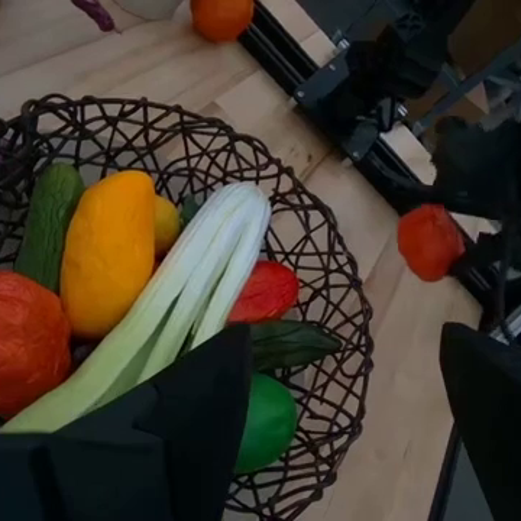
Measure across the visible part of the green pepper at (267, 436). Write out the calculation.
Actual size ≈ 6.0 cm
Edges: (262, 467), (277, 381)
Size in the image = √((277 - 262)² + (467 - 381)²) = 87 px
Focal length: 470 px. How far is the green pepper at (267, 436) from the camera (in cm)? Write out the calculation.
Distance from the camera = focal length · actual size / size in the image = 470 · 6.0 / 87 = 32.4 cm
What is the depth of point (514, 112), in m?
3.458
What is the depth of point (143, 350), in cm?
27.7
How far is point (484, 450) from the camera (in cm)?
8.6
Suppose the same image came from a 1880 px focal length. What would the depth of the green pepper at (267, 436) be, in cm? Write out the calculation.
Distance from the camera = focal length · actual size / size in the image = 1880 · 6.0 / 87 = 129.7 cm
